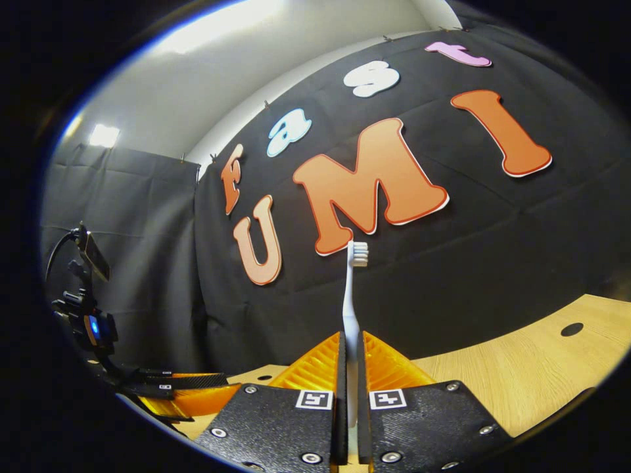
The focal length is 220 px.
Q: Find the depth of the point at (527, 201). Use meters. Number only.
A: 0.26
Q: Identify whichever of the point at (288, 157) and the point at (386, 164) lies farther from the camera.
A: point at (288, 157)
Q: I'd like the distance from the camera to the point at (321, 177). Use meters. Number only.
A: 0.58
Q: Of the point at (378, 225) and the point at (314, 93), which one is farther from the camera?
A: point at (314, 93)
